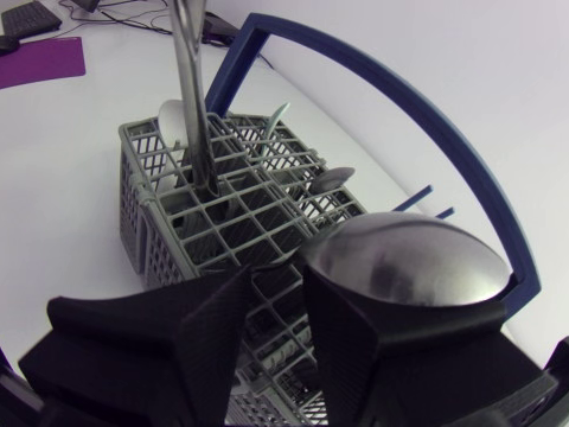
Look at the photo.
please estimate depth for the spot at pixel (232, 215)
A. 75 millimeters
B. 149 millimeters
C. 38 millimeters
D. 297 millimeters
B.
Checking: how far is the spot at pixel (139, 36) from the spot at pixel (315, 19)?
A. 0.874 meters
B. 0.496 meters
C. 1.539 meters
B.
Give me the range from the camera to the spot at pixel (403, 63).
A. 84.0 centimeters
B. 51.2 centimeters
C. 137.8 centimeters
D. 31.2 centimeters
B.
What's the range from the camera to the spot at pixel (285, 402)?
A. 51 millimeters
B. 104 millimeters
B.
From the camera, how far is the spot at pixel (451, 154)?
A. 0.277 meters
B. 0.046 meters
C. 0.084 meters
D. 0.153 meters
C.
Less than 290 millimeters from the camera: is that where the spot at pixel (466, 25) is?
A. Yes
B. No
B.
